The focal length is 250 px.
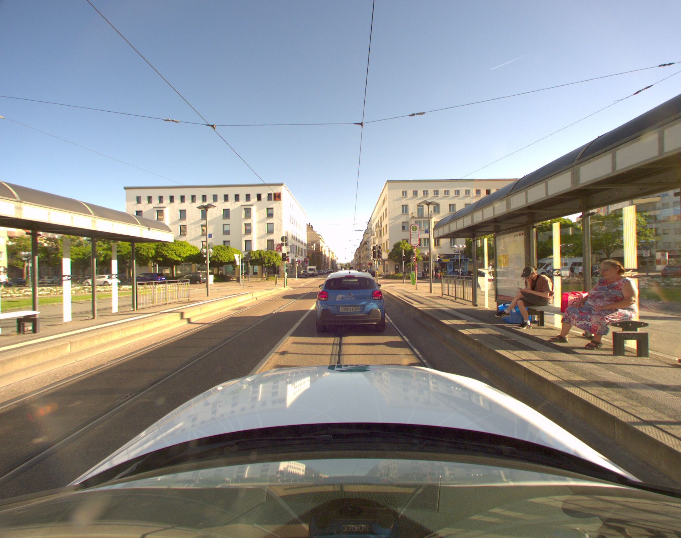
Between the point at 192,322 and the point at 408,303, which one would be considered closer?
the point at 192,322

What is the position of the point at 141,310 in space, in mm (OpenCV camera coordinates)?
(-6811, 1414, 8523)

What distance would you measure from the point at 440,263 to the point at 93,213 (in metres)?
41.4

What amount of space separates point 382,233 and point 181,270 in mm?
41285

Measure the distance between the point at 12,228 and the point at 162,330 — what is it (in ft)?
11.7

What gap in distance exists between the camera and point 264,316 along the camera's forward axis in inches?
340

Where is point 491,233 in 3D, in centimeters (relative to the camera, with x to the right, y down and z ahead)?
(428, -98, 747)

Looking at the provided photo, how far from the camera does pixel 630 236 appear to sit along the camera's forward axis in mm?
3832

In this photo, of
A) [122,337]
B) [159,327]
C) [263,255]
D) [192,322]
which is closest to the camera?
[122,337]

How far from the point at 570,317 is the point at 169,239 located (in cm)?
1031

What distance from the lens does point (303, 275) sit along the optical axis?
168 ft

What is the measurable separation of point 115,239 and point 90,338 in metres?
4.17

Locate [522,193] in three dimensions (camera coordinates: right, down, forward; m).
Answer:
(2.87, -1.19, 4.14)

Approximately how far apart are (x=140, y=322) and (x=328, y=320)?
4.56m

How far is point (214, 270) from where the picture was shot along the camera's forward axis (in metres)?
48.5

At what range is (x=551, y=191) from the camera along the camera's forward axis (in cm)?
354

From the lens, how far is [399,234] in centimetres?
4821

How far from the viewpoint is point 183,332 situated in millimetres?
6627

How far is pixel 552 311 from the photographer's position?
178 inches

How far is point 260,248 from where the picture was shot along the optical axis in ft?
159

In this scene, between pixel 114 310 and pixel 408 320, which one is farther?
pixel 114 310

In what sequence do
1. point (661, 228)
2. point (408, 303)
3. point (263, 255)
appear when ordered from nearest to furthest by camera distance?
point (408, 303) < point (263, 255) < point (661, 228)

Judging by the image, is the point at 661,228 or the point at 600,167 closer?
the point at 600,167
